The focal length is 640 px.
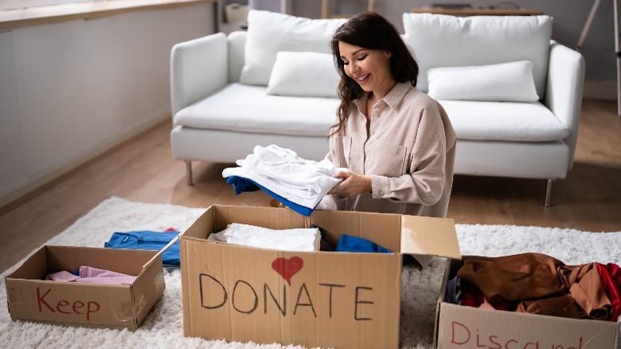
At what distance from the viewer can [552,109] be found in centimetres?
310

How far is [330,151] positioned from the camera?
206cm

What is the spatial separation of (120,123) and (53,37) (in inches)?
33.7

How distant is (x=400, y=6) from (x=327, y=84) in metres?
2.66

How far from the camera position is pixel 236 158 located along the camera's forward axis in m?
2.96

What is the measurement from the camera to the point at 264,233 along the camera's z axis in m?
1.77

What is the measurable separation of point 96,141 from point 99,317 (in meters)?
2.06

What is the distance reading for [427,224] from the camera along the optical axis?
1646mm

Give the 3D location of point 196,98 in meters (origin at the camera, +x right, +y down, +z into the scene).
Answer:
(-0.57, -0.38, 3.17)

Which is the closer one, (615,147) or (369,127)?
(369,127)

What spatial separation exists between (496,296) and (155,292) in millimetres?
968

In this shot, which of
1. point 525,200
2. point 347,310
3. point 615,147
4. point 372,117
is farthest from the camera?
point 615,147

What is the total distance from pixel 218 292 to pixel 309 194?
1.14ft

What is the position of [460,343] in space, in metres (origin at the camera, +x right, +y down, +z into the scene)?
(0.36, 0.41, 1.53)

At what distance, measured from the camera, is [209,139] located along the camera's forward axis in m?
2.97

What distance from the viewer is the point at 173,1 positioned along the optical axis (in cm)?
456

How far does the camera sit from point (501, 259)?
1.74 m

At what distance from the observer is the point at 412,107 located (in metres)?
1.81

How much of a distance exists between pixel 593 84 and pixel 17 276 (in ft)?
16.1

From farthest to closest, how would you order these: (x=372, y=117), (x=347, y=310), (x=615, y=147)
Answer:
(x=615, y=147), (x=372, y=117), (x=347, y=310)

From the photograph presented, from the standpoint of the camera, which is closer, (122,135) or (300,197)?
(300,197)

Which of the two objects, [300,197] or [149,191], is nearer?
[300,197]

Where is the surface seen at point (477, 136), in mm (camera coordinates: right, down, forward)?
(732, -166, 2791)
